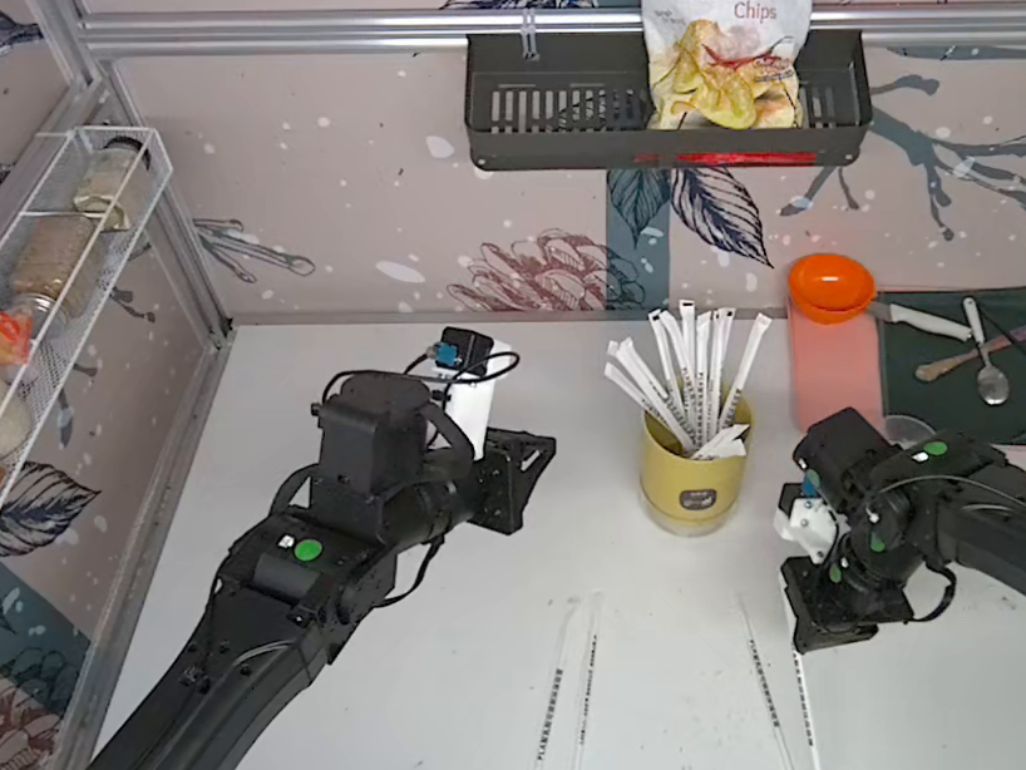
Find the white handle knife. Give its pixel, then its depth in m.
(897, 311), 1.218 m
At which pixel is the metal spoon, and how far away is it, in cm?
(994, 386), 114.6 cm
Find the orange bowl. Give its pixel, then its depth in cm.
(823, 287), 120.4 cm
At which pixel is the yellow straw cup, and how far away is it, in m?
(686, 495), 0.940 m
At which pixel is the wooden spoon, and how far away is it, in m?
(926, 374), 1.159 m
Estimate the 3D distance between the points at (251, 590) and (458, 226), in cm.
73.8
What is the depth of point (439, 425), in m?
0.582
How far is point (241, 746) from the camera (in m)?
0.483
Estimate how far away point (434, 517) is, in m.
0.629
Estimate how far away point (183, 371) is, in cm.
123.3
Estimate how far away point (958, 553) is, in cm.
60.1
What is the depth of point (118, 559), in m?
1.050
